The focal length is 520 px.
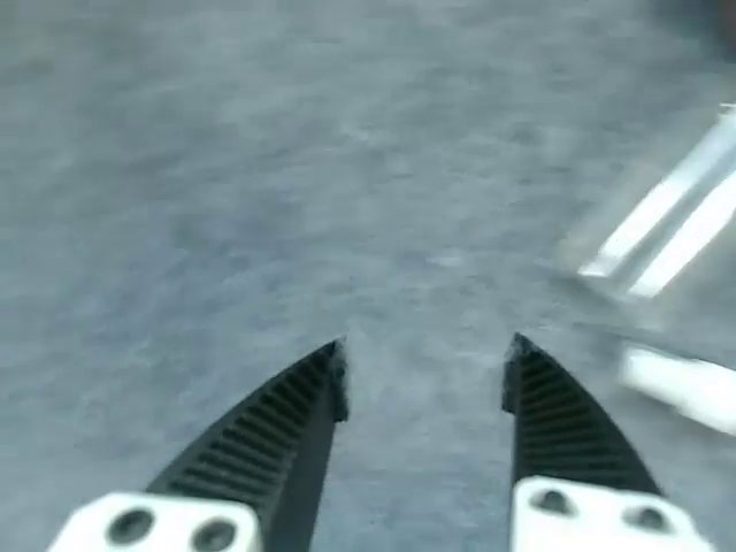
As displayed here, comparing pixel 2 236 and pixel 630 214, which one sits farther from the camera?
pixel 2 236

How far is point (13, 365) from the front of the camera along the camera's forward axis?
0.993 ft

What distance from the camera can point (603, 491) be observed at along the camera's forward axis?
7.7 centimetres

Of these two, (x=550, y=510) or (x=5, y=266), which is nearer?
(x=550, y=510)

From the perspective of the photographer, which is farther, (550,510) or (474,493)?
(474,493)

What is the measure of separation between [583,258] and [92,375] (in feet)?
0.845

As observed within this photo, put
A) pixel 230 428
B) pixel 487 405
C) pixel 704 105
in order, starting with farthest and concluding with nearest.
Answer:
pixel 487 405, pixel 704 105, pixel 230 428

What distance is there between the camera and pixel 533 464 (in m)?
0.087

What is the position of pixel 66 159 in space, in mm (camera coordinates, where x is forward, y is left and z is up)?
(274, 158, 61)

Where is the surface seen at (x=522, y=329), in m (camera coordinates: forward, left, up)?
(0.217, -0.065, -0.022)

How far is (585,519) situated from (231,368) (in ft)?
0.697

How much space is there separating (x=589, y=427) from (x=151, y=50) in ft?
0.830

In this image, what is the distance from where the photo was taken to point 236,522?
0.074 m

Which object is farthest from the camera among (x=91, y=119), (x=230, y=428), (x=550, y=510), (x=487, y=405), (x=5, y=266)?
(x=5, y=266)

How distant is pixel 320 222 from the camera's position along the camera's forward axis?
0.780 feet

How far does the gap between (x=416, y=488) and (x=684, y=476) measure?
0.360ft

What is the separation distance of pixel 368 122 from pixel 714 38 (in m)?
0.132

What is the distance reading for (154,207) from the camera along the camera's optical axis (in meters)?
0.262

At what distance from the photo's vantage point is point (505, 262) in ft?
0.709

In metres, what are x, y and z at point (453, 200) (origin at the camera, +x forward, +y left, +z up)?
(0.219, -0.036, 0.032)

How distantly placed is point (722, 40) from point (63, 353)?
1.115ft

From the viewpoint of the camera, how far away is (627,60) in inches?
7.69

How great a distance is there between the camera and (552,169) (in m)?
0.207
